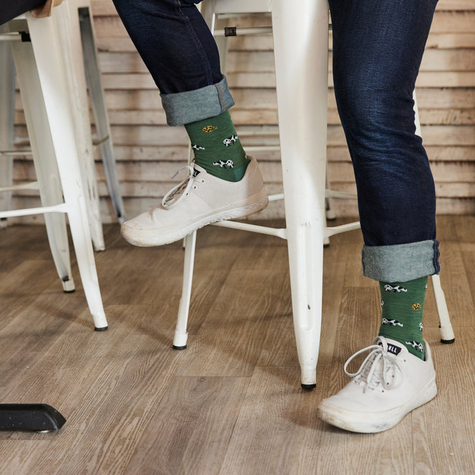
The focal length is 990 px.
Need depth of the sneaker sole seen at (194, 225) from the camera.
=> 6.2 ft
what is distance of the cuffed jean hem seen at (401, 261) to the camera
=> 5.6 ft
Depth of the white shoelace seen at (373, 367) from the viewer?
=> 5.7 ft
